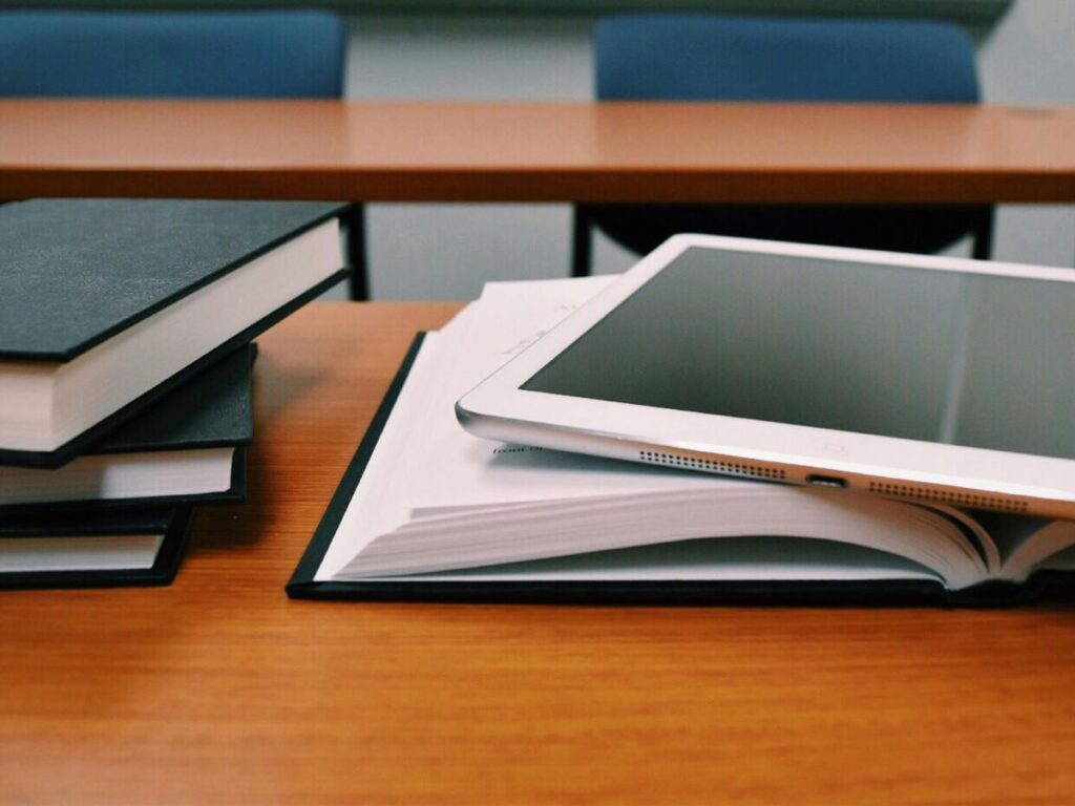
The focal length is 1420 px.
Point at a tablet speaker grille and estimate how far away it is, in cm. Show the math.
Position in the image: (949, 496)
Endpoints: (869, 486), (1026, 507)
Span in the image = sqrt((1026 - 869)^2 + (507 - 486)^2) = 158 px
Actual span: about 3.5 cm
Distance from the camera = focal length * actual span / span in the image = 1420 * 3.5 / 158 = 31.5 cm
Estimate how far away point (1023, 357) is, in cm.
37.1
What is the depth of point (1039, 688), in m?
0.316
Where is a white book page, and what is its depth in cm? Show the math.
Position in the image: (700, 564)
Endpoints: (386, 580), (932, 572)
Span in the image = sqrt((932 - 386)^2 + (580 - 572)^2) = 546 px
Actual span: about 13.2 cm
Distance from the camera = focal length * actual span / span in the image = 1420 * 13.2 / 546 = 34.3 cm
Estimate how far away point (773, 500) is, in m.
0.327
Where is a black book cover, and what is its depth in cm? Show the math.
Position in the image: (640, 587)
Endpoints: (313, 538), (1071, 592)
Span in the image = sqrt((1071 - 313)^2 + (592 - 538)^2) = 760 px
Actual span: about 18.0 cm
Distance from the camera = focal length * actual span / span in the image = 1420 * 18.0 / 760 = 33.6 cm
